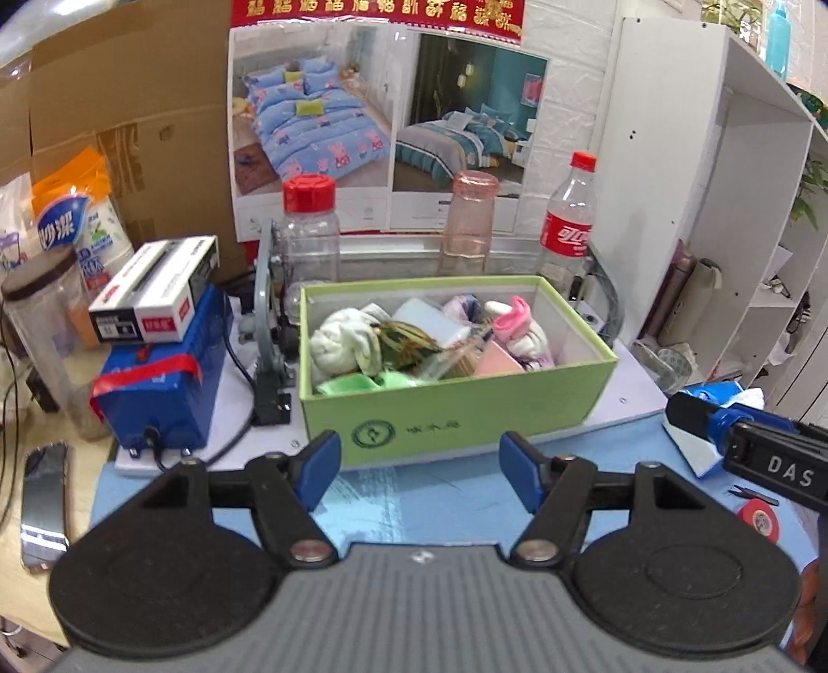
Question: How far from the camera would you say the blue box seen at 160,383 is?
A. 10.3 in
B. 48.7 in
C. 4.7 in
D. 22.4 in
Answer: A

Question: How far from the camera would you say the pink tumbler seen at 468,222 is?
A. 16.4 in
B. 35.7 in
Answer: A

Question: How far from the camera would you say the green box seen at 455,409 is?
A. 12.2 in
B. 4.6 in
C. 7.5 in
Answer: A

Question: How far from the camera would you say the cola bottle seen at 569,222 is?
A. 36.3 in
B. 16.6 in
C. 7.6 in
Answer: B

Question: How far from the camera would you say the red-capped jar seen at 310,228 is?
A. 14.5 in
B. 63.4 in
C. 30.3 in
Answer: A

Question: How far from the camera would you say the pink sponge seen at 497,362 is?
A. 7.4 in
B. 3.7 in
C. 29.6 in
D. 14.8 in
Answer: D

